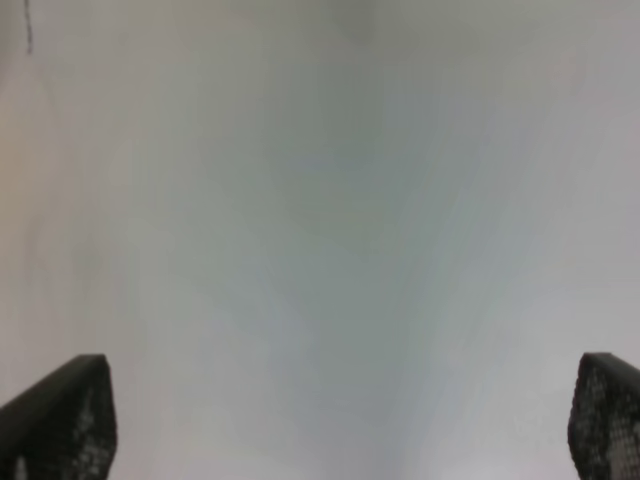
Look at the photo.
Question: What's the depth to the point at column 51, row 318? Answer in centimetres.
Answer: About 29.0 cm.

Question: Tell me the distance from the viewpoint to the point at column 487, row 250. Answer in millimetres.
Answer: About 252 mm.

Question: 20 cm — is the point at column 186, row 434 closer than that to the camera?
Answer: no

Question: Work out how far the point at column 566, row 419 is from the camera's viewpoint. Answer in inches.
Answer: I'd say 10.6 in.

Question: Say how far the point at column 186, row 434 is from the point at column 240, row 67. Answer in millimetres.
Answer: I'd say 176 mm.

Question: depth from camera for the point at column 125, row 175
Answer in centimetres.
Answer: The point at column 125, row 175 sits about 26.4 cm away.

